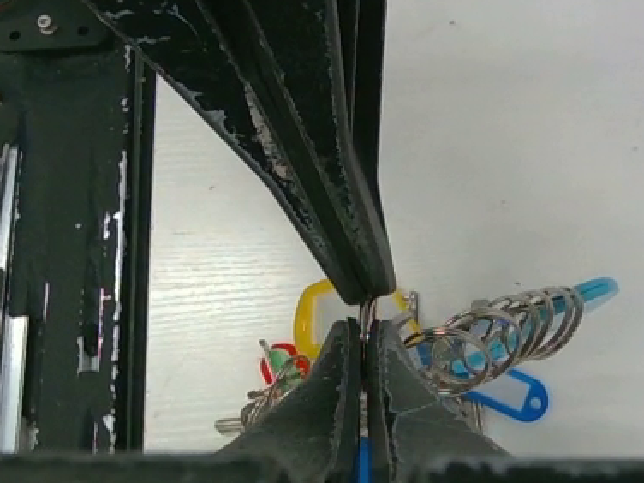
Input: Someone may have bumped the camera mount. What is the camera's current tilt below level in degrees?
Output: approximately 72 deg
